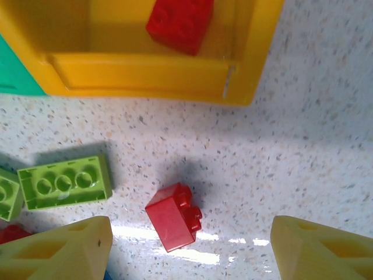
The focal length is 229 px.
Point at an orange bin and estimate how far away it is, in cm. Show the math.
Location: (146, 72)
Opposite edges: (14, 53), (268, 53)
Apparent span = 268 - 14 = 254 px
Physical span ~ 11.9 cm
Depth = focal length * physical span / apparent span = 229 * 11.9 / 254 = 10.7 cm
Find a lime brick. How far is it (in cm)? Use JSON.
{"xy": [64, 182], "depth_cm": 16.7}
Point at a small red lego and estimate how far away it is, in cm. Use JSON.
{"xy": [174, 218], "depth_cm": 13.5}
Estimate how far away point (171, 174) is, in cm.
16.5
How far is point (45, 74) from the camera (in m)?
0.119
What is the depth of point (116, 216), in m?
0.173
